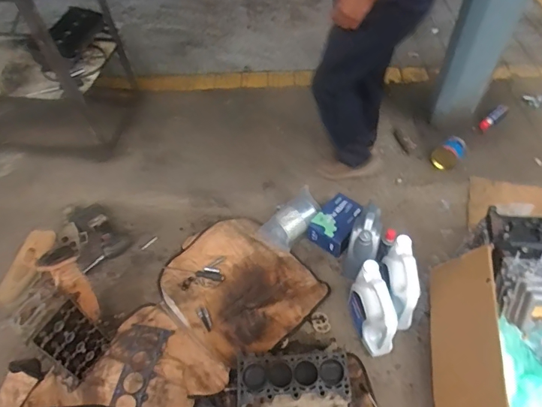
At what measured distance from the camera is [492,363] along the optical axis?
3.829ft

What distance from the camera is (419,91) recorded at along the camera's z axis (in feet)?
7.156

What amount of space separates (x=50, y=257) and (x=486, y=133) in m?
1.902

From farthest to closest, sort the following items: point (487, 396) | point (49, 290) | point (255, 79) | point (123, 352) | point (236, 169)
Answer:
point (255, 79)
point (236, 169)
point (123, 352)
point (49, 290)
point (487, 396)

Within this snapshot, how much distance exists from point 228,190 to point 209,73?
2.817ft

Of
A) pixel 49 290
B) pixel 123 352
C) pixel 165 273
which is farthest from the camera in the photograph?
pixel 165 273

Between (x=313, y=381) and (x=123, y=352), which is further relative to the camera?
(x=123, y=352)

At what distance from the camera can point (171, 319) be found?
1.581 meters

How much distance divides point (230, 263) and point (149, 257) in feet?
1.150

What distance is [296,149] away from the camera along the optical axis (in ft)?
6.014

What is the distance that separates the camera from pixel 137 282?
5.705 ft

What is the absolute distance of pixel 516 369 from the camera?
1288 millimetres

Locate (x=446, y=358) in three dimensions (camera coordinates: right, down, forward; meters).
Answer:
(0.546, 0.483, 1.310)

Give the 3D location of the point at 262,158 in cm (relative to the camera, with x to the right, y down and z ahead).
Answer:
(-3.9, -20.4, 188.5)

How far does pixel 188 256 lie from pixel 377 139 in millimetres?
976

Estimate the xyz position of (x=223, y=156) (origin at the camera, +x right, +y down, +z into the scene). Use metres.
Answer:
(-0.219, -0.216, 1.934)

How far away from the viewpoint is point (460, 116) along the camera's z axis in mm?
1921

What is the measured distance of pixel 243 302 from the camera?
1.616 m

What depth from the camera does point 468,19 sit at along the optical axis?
5.319 feet

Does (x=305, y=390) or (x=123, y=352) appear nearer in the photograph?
(x=305, y=390)

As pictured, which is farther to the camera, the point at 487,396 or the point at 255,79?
the point at 255,79

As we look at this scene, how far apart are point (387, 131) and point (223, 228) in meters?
0.868

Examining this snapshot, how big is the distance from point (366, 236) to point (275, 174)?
0.555 m
